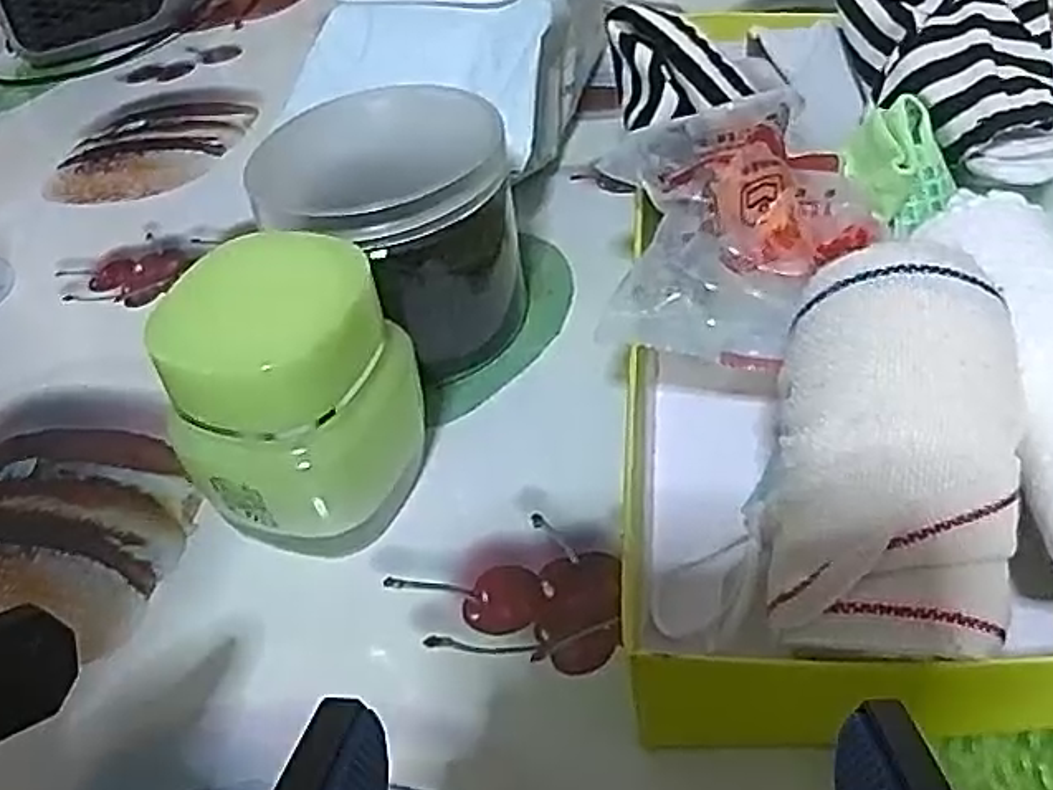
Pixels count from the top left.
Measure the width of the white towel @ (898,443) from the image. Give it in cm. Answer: 4.3
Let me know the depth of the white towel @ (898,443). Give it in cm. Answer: 16.6
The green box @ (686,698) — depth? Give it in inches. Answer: 7.1
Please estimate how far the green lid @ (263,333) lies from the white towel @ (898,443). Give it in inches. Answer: 4.9
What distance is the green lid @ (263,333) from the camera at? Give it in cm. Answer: 19.8
